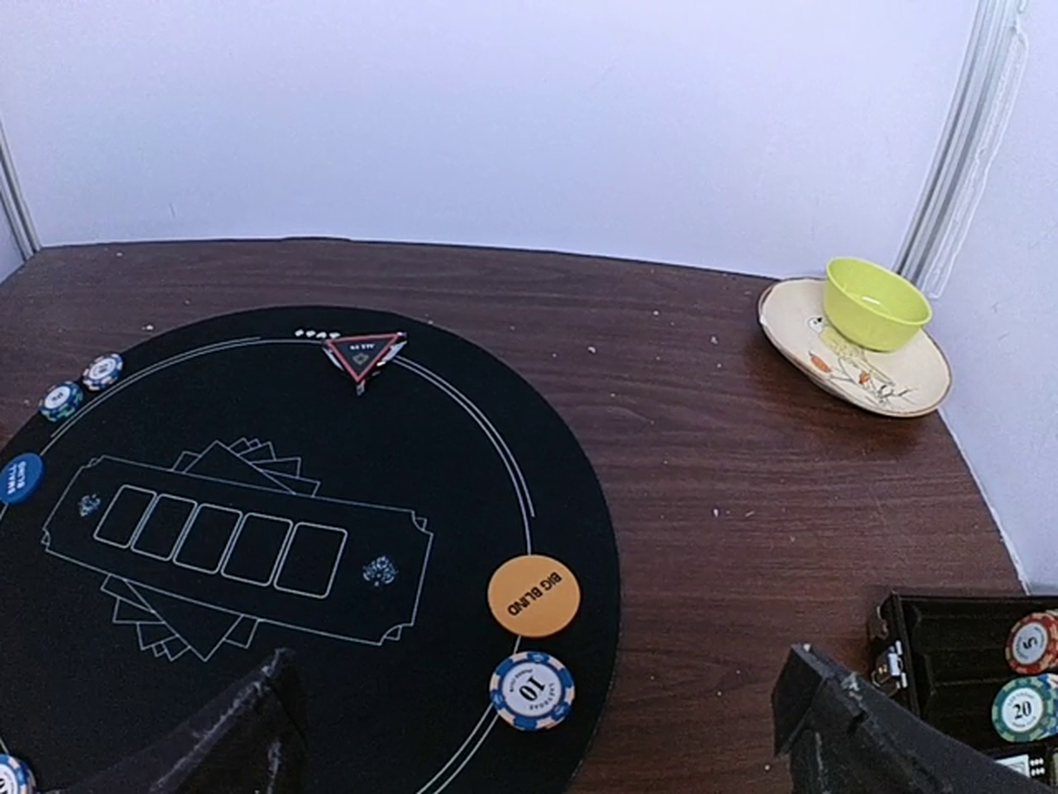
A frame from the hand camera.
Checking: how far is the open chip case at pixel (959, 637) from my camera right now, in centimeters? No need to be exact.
~24cm
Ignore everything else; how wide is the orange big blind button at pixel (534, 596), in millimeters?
~49mm
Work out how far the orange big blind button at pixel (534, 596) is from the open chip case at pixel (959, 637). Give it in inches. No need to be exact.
~10in
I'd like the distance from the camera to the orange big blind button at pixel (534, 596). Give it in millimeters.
~283mm
